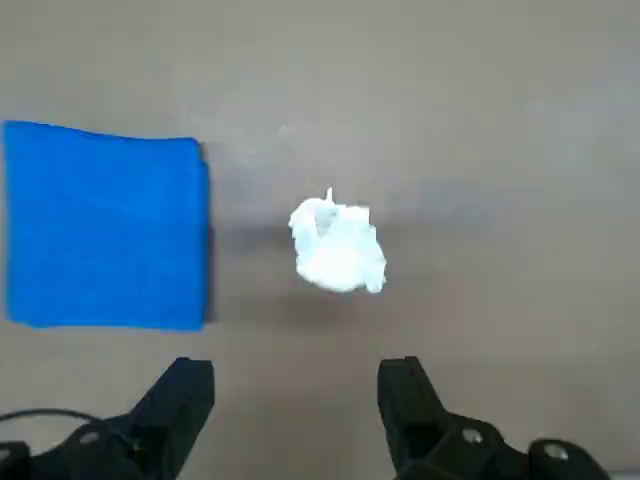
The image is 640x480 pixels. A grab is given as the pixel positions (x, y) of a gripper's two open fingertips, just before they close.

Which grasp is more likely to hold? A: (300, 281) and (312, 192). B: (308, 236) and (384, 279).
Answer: A

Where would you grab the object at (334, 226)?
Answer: [[293, 256], [381, 245]]

